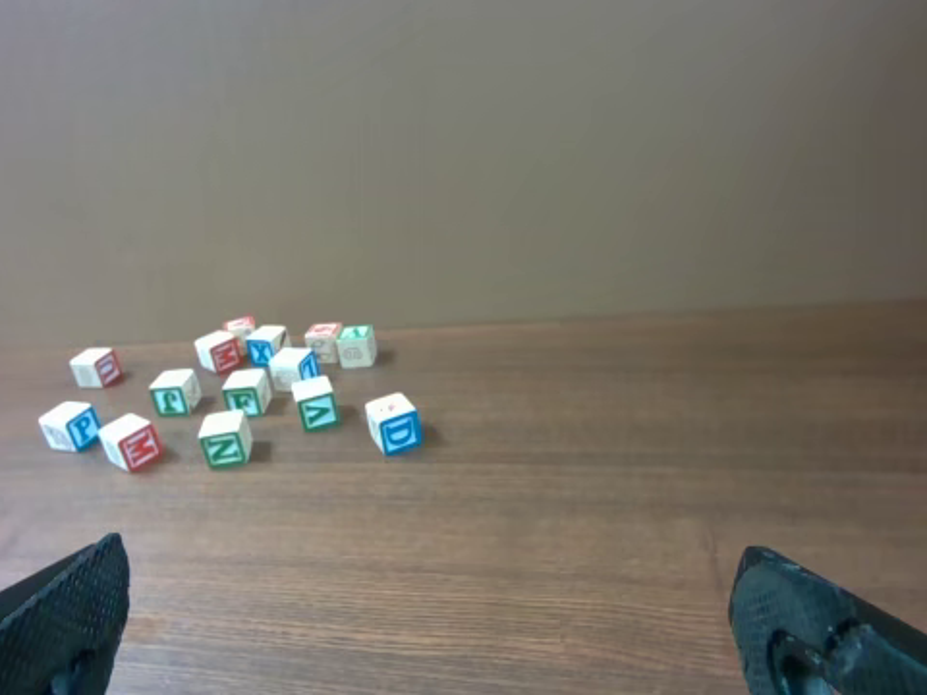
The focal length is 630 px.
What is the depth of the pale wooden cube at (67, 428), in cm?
50.2
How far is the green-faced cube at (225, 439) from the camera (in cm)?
47.2
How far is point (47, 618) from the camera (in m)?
0.075
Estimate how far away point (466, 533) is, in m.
0.373
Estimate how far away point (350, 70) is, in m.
0.561
